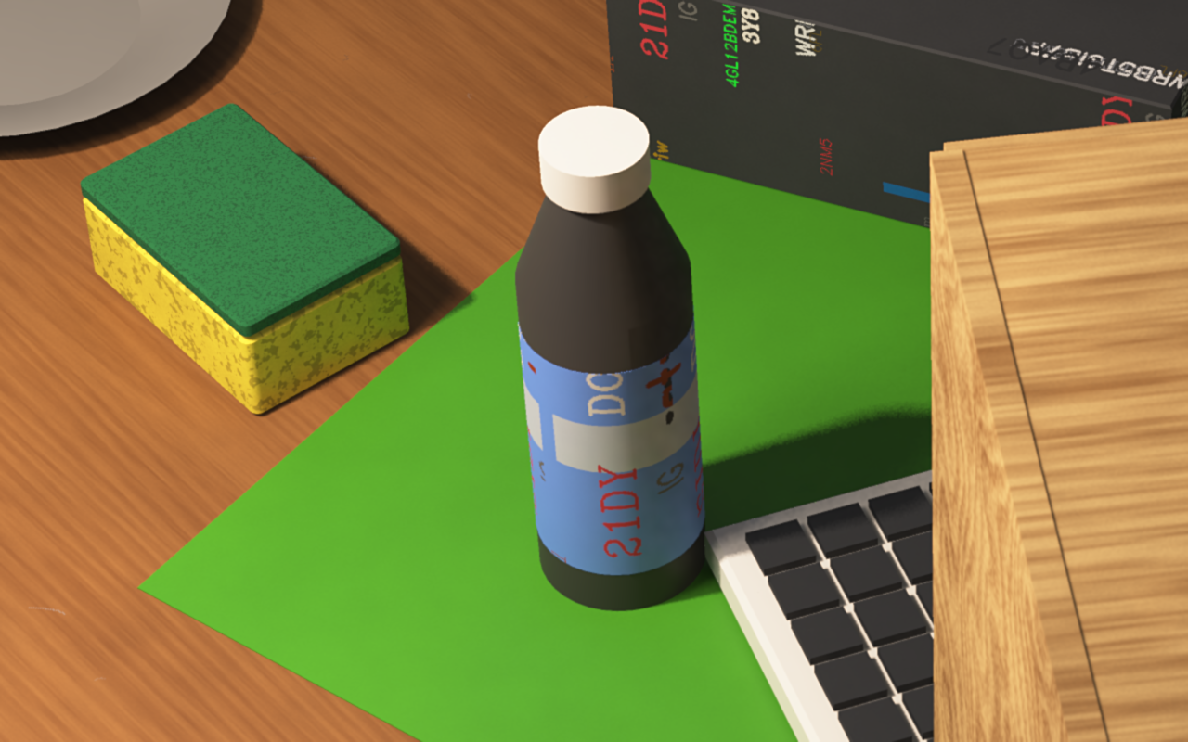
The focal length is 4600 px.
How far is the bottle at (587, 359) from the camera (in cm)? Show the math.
True size ≈ 4.9 cm
Edges: (522, 364), (695, 353)
Apparent size = √((695 − 522)² + (364 − 353)²) = 173 px
Distance from the camera = focal length × true size / apparent size = 4600 × 4.9 / 173 = 130.3 cm
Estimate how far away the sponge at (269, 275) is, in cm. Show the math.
True size ≈ 9.9 cm
Edges: (133, 153), (360, 357)
Apparent size = √((360 − 133)² + (357 − 153)²) = 305 px
Distance from the camera = focal length × true size / apparent size = 4600 × 9.9 / 305 = 149.3 cm
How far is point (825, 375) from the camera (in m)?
1.404
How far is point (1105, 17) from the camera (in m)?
1.409
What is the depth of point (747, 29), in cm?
142.8
